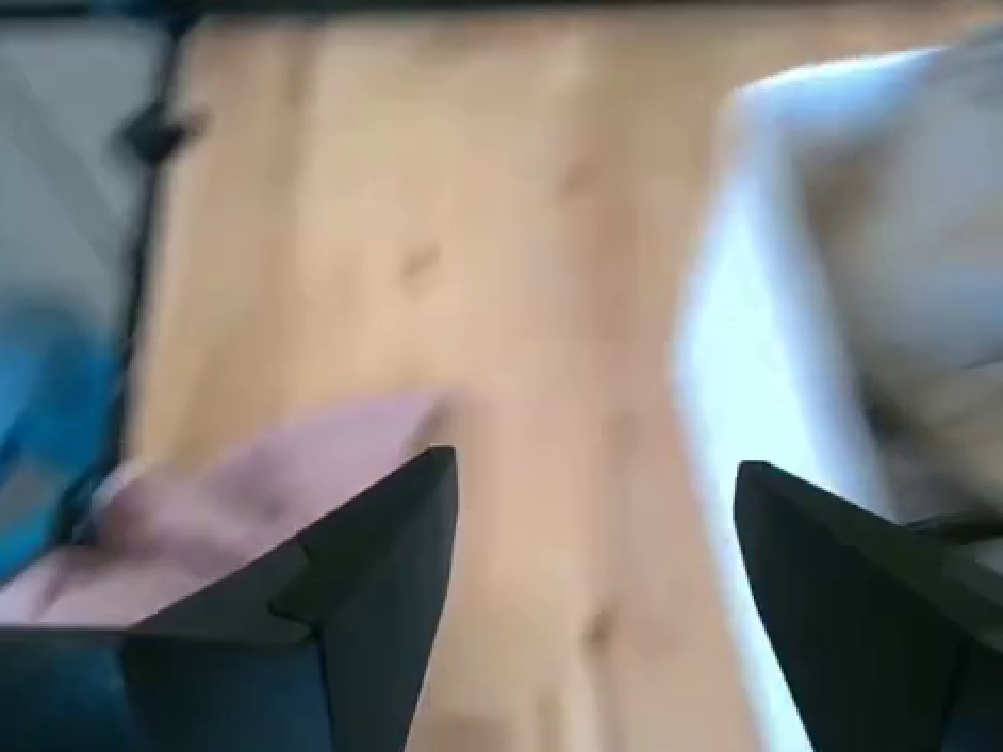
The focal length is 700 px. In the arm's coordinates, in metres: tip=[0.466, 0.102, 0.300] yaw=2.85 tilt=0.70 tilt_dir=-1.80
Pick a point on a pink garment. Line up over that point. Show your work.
Pink garment: at (184, 529)
Going straight down, the gripper lands at: (578, 594)
Offset right in the picture ≈ -0.225 m
Offset up in the picture ≈ 0.033 m
Picture right, in the arm's axes = (cos(yaw), sin(yaw)) = (cos(2.85), sin(2.85)) = (-0.958, 0.287)
Picture up, in the arm's axes = (-sin(yaw), cos(yaw)) = (-0.287, -0.958)
Move = offset right · picture right + offset up · picture up = -0.225 · (-0.958, 0.287) + 0.033 · (-0.287, -0.958) = (0.206, -0.096) m
New position = tip + move = (0.466, 0.102) + (0.206, -0.096) = (0.672, 0.006) m
Length of the move = √(0.206² + (-0.096)²) = 0.227 m
Lined up to begin with (within 0.02 m)? 0.227 ≥ 0.02, so no
